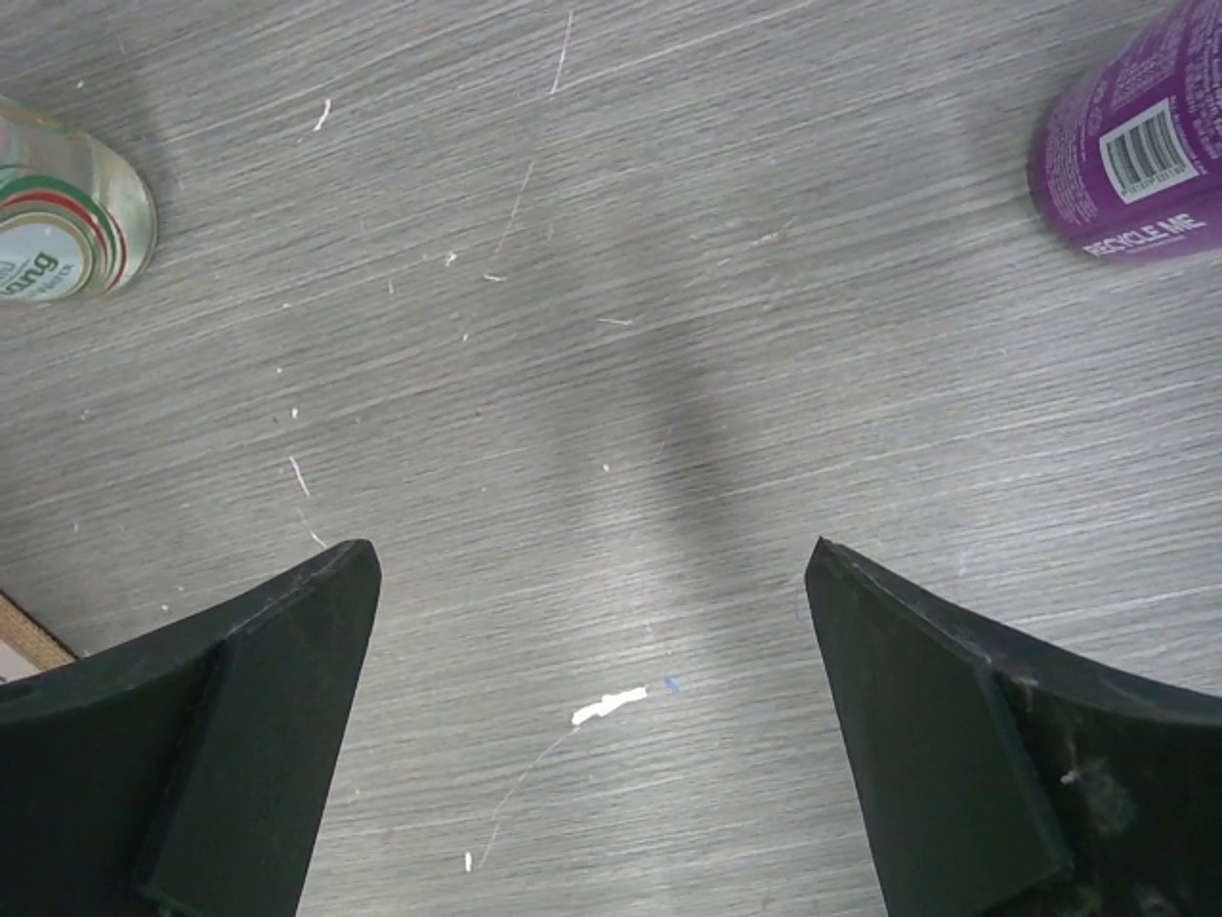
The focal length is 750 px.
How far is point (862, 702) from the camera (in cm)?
11.9
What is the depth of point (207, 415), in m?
0.30
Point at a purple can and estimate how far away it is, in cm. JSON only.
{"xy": [1127, 153], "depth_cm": 18.8}
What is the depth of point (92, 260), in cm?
26.2
